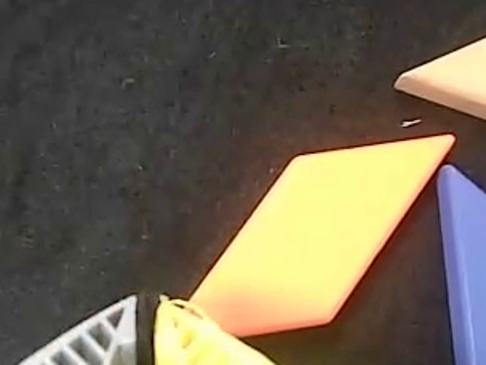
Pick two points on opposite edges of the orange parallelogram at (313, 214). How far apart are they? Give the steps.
True span ≈ 2.4 cm
Edges: (274, 185), (373, 258)
Apparent span = √((373 - 274)² + (258 - 185)²) = 123 px
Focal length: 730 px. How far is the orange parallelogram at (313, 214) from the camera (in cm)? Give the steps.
Distance from the camera = focal length × true span / apparent span = 730 × 2.4 / 123 = 14.2 cm
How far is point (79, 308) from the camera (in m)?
0.155
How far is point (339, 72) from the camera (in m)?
0.164
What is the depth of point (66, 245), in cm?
15.8
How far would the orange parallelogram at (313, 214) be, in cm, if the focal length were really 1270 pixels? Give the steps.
Distance from the camera = focal length × true span / apparent span = 1270 × 2.4 / 123 = 24.8 cm
